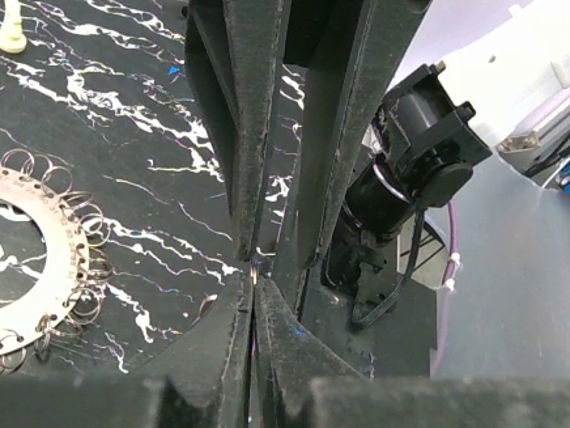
The range from the camera to the spot at pixel (113, 126) is 42.3cm.
The real-world distance between the spot at pixel (120, 228) and the spot at pixel (113, 126) is approximately 10.4cm.
As far as I can tell, the spot at pixel (97, 337) is 31.1cm from the camera.
